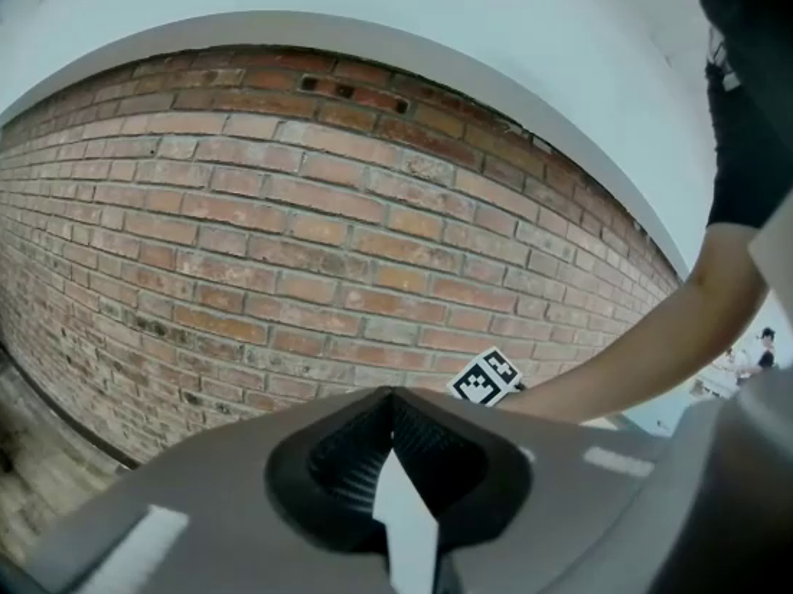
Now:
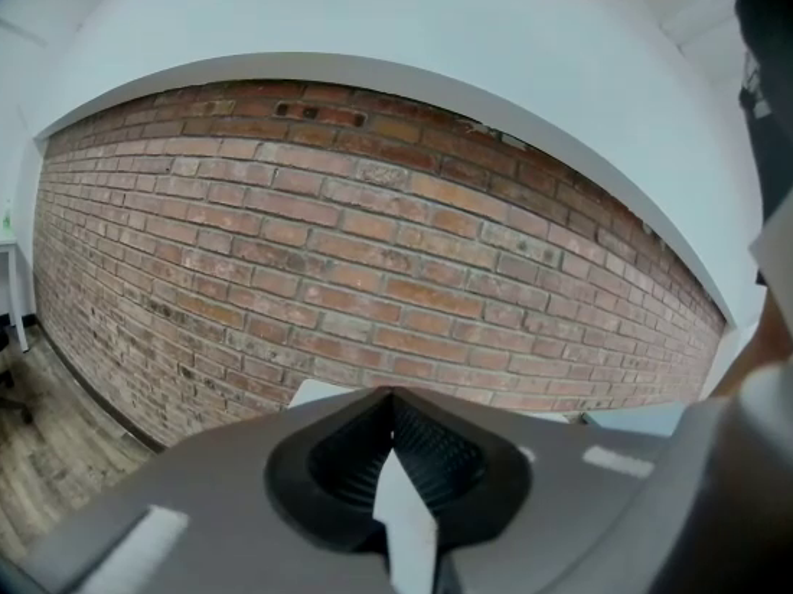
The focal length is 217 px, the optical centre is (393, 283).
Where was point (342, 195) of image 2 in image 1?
[386, 188]
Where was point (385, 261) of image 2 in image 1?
[432, 260]
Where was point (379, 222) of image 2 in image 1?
[426, 219]
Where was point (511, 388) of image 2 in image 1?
[532, 373]
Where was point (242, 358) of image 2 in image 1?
[267, 376]
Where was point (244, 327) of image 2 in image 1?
[268, 342]
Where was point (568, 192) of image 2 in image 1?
[582, 194]
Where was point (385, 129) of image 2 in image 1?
[429, 119]
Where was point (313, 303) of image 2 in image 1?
[354, 308]
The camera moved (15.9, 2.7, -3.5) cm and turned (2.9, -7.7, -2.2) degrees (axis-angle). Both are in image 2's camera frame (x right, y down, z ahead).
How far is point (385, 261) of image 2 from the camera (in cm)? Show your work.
In image 1: (432, 260)
Lens distortion: small
Corrected for the turn = (432, 260) rotated by (-2.9, 7.7, 2.2) degrees = (463, 273)
Shift in x = 463 - 385 = 78 px
Pixels from centre = 463 - 393 = 70 px
Depth = (focal length * move right - pixels from centre * move ahead) / shift = (217 * 15.9 - 70 * (-3.5)) / 78 = (3450.3 - (-245)) / 78 = 3695.3 / 78 = 47.4 cm
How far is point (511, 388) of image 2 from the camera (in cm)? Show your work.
In image 1: (532, 373)
Lens distortion: too large to triangulate
Estimated depth ≈ 53.0 cm
